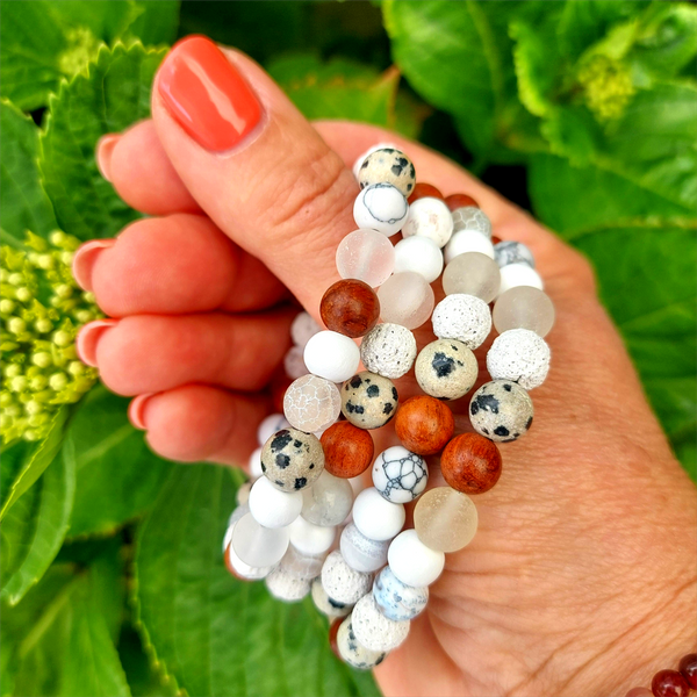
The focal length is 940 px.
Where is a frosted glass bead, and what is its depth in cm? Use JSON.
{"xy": [445, 519], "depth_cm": 14.6}
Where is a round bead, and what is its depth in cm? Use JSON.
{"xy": [501, 410], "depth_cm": 14.3}
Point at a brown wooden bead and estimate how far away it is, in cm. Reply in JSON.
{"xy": [424, 425], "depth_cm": 14.4}
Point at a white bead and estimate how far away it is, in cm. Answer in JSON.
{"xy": [332, 356], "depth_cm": 14.4}
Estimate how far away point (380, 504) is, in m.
0.150
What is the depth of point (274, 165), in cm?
15.9
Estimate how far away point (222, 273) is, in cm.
18.8
